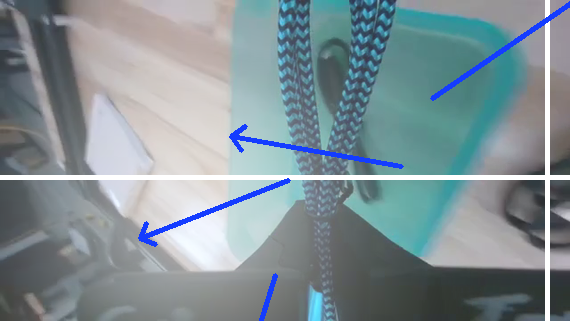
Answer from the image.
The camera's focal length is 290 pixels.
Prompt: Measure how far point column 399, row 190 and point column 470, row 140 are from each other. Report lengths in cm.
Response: 5.4 centimetres.

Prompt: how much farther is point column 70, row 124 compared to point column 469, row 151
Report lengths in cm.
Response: 30.7 centimetres.

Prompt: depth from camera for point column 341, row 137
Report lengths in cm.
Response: 8.0 centimetres.

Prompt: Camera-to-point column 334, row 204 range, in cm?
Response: 8.7 centimetres.

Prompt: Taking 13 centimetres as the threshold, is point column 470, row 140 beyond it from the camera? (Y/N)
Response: Y.

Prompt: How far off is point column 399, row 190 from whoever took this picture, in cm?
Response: 19.6 centimetres.

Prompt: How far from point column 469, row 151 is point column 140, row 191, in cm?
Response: 43.0 centimetres.

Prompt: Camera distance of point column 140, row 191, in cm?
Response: 43.7 centimetres.

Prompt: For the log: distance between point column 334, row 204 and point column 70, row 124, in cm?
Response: 53.9 centimetres.

